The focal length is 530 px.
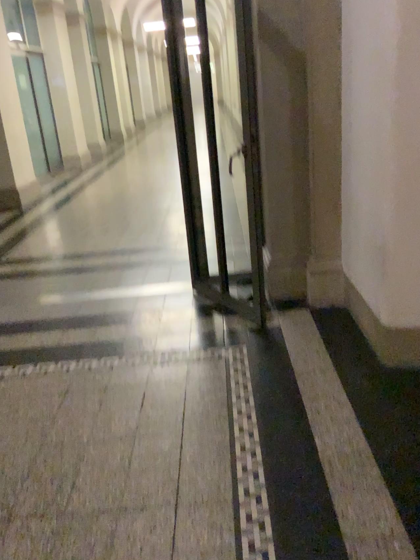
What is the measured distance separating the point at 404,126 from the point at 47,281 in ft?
9.49

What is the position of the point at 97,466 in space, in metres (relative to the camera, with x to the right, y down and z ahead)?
(-0.44, 0.73, 2.08)

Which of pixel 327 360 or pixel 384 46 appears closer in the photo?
pixel 384 46

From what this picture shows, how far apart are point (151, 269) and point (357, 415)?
7.48ft

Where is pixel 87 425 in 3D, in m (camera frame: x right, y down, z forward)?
(-0.54, 0.64, 2.35)

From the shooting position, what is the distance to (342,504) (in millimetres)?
1789

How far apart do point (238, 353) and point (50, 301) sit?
1592 mm

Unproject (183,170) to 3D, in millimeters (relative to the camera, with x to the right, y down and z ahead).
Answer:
(-180, -759, 3627)

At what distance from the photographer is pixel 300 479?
1908 mm

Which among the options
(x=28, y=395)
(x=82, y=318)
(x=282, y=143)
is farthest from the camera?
(x=82, y=318)

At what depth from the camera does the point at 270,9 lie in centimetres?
289

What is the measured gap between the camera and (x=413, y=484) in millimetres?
1843

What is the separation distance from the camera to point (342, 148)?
117 inches

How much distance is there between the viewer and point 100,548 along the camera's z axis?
1.72 m

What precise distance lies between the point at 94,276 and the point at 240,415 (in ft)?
7.08

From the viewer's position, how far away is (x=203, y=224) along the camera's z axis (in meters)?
3.52

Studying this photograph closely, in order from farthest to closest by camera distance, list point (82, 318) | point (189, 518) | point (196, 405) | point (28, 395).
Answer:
point (82, 318) → point (28, 395) → point (196, 405) → point (189, 518)

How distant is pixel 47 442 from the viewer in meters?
2.26

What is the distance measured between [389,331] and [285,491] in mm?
1111

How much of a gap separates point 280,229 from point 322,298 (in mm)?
536

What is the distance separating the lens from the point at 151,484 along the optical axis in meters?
1.96

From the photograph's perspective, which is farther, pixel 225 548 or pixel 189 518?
pixel 189 518

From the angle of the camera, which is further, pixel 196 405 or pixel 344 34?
pixel 344 34
